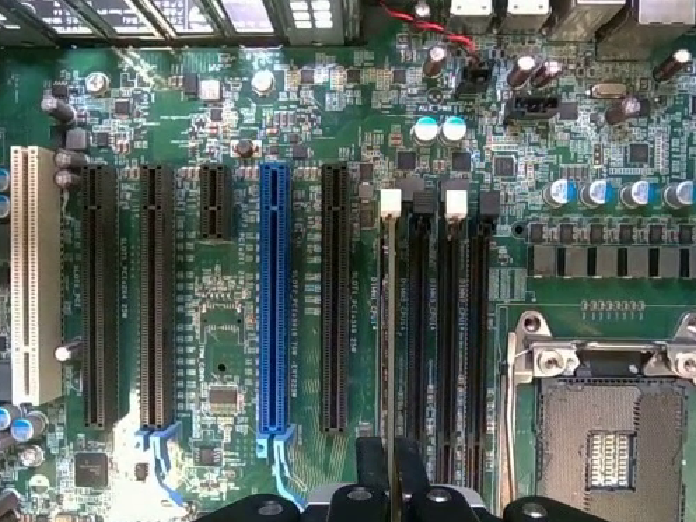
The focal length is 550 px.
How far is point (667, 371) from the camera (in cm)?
18.6
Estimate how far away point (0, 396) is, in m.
0.191
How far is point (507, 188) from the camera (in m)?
0.189
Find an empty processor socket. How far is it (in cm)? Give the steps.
Position in the image: (612, 434)
Edges: (541, 447), (682, 460)
Span in the image = sqrt((682 - 541)^2 + (460 - 447)^2) = 142 px
Physical span ≈ 4.9 cm
Distance = focal length * physical span / span in the image = 550 * 4.9 / 142 = 19.0 cm
